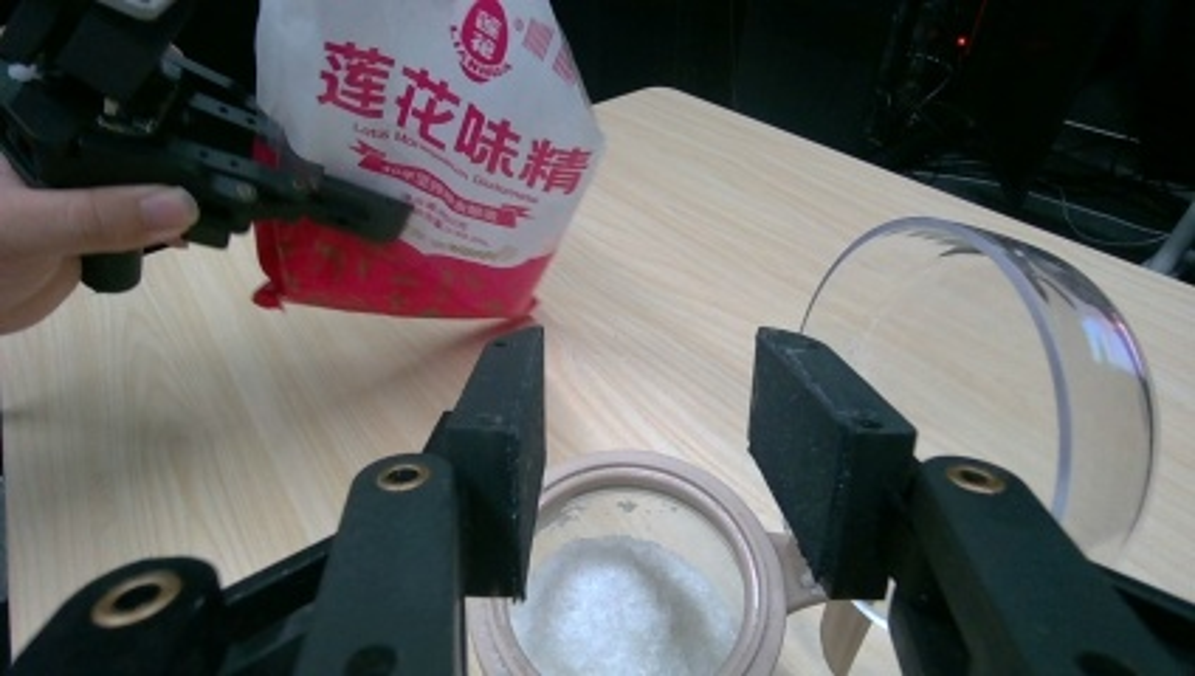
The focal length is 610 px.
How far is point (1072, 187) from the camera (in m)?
1.683
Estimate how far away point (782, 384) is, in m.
0.091
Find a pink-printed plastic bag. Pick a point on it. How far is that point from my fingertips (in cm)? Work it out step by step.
Where the fingertips would meet: at (645, 373), depth ≈ 11.2 cm
Pink-printed plastic bag: at (421, 91), depth ≈ 24.2 cm
Ahead = object depth − fingertip depth = 24.2 − 11.2 = 13.0 cm
Right of the fingertips ≈ -7.8 cm
Down from the fingertips ≈ -10.4 cm
Distance = √(ahead² + right² + down²) = √(13.0² + (-7.8)² + (-10.4)²) = 18.4 cm
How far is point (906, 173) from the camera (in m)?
1.722
